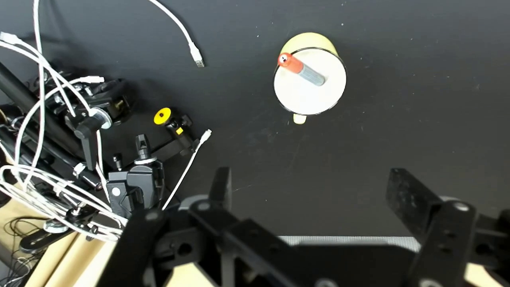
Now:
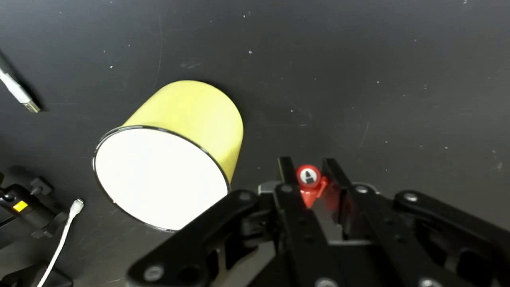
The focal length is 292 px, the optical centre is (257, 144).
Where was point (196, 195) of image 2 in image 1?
[322, 98]
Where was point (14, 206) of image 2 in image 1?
[176, 130]
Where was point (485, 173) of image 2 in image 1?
[471, 94]
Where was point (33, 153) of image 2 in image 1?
[187, 97]
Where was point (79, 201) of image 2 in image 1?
[209, 130]
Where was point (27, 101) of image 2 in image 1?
[199, 59]
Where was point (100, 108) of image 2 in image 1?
[242, 63]
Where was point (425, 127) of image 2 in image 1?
[436, 66]
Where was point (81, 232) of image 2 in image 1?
[201, 157]
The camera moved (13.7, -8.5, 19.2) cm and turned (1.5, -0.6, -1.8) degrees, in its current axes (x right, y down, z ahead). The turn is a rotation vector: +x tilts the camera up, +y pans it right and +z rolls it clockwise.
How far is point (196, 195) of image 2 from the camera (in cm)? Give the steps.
In image 1: (322, 98)
Lens distortion: small
Corrected for the turn = (322, 98) rotated by (-1.5, 0.6, 1.8) degrees = (326, 108)
Shift in x = 326 - 196 = 130 px
Pixels from centre = 326 - 257 = 69 px
Depth = (focal length * move right - pixels from centre * move ahead) / shift = (292 * 13.7 - 69 * 19.2) / 130 = (4000.4 - 1324.8) / 130 = 2675.6 / 130 = 20.6 cm
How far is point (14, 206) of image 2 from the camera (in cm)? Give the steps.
In image 1: (176, 130)
Lens distortion: small
Corrected for the turn = (176, 130) rotated by (-1.5, 0.6, 1.8) degrees = (180, 135)
Shift in x = 180 - 14 = 166 px
Pixels from centre = 180 - 257 = -77 px
Depth = (focal length * move right - pixels from centre * move ahead) / shift = (292 * 13.7 - (-77) * 19.2) / 166 = (4000.4 - (-1478.4)) / 166 = 5478.8 / 166 = 33.0 cm
